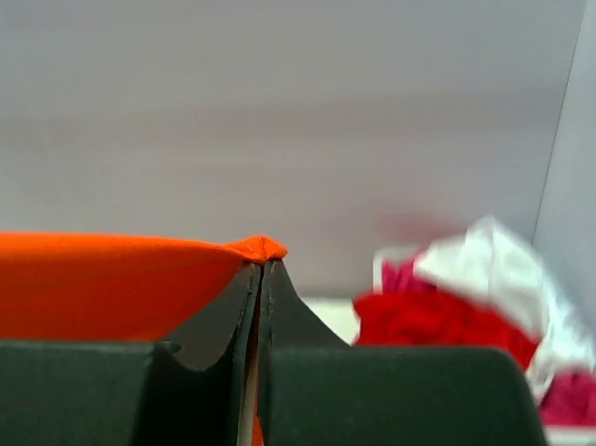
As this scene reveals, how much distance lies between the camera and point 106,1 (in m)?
0.613

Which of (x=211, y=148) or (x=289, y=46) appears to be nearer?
(x=289, y=46)

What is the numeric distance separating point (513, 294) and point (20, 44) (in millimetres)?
803

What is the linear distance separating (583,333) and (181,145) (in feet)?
2.051

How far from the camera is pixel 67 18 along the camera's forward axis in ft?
2.067

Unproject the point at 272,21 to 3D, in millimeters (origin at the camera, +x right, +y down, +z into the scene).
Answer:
(-36, -280, 606)

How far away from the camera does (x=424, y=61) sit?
61.2 cm

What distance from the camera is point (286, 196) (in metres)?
0.747

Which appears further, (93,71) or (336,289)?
(336,289)

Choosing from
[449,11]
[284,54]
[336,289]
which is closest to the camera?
[449,11]

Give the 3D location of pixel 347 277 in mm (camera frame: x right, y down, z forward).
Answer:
(91, 101, 821)

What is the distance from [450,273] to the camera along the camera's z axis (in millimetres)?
624

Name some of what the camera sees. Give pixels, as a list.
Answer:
- orange hem [92, 279]

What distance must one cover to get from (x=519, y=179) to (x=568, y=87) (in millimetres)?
146

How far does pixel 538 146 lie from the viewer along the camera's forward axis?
657mm

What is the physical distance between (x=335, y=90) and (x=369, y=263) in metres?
0.320

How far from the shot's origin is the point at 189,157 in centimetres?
72.7

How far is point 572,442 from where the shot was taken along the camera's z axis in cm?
46.3
